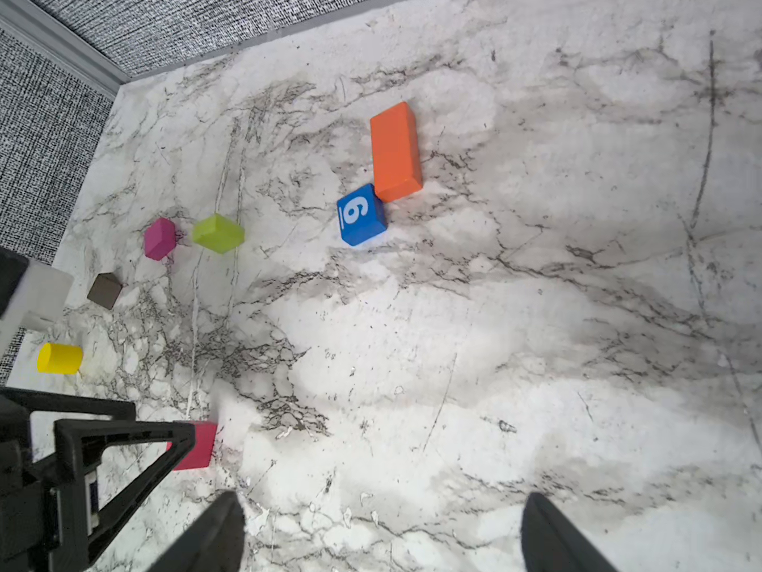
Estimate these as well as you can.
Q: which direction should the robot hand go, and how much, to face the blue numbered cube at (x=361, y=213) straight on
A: left by 0.012 m, then up by 0.019 m
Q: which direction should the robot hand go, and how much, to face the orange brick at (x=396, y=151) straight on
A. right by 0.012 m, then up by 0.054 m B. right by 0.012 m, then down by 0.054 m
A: A
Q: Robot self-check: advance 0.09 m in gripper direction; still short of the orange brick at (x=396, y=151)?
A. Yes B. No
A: A
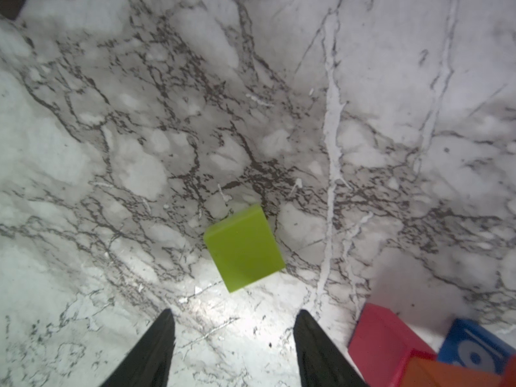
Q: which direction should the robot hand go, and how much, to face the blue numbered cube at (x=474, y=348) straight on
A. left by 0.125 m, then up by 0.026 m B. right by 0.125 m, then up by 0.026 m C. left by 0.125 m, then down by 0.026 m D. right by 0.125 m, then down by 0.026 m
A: D
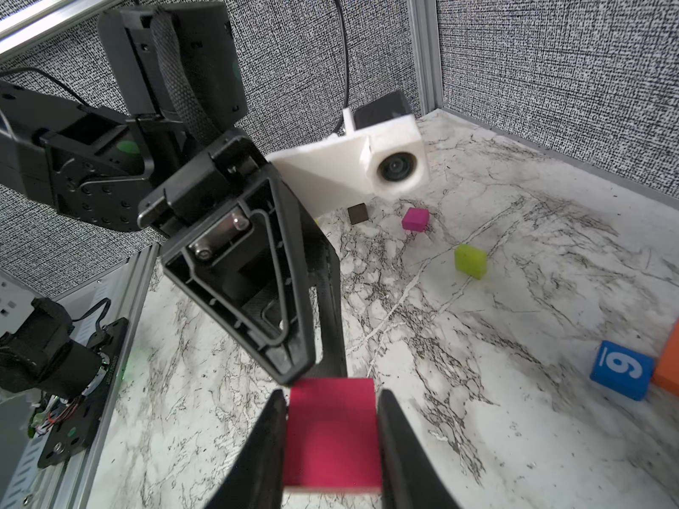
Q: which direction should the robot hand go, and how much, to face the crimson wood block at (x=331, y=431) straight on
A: left by 0.000 m, then down by 0.003 m
